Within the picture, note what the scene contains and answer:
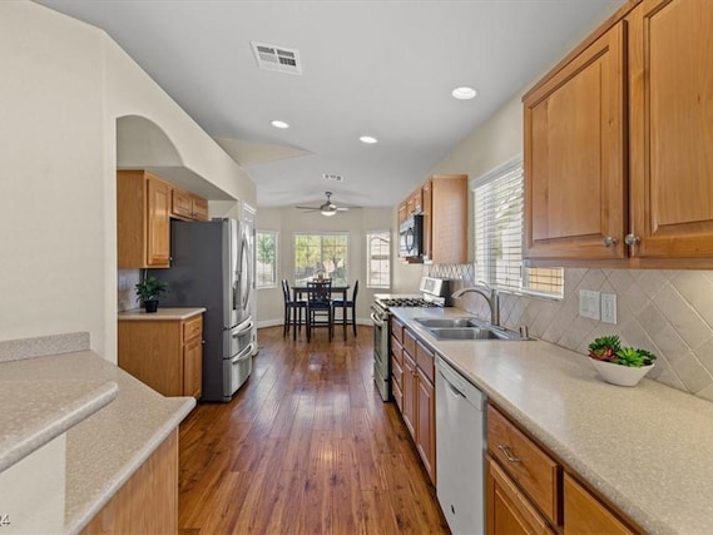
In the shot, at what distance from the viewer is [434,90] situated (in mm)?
2626

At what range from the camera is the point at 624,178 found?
112 cm

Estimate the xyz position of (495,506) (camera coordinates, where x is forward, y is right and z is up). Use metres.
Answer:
(1.32, 0.48, -0.83)

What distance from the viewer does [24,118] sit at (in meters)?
1.54

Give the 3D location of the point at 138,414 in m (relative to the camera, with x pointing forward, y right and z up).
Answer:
(1.09, -0.66, -0.44)

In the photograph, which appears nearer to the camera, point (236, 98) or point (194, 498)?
point (194, 498)

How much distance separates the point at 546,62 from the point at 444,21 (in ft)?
2.19

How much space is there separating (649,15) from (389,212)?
706 centimetres

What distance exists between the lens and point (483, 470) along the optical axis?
1.43m

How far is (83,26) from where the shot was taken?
1737 mm

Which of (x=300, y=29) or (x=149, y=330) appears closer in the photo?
(x=300, y=29)

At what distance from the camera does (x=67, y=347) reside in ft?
5.51

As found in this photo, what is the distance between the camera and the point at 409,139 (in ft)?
12.1

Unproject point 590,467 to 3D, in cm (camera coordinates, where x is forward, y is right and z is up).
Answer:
(85, 52, -44)

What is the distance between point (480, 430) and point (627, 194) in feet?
3.09

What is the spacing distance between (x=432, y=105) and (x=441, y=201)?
2.61ft

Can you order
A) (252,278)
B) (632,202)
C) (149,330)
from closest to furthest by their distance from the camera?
(632,202) → (149,330) → (252,278)

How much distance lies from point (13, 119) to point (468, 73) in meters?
2.35

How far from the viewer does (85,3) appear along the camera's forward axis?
6.80ft

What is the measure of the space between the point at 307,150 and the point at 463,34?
113 inches

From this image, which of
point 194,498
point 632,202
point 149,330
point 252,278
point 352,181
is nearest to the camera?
point 632,202

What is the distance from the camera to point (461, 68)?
2.29m

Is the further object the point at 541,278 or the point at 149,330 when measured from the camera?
the point at 149,330
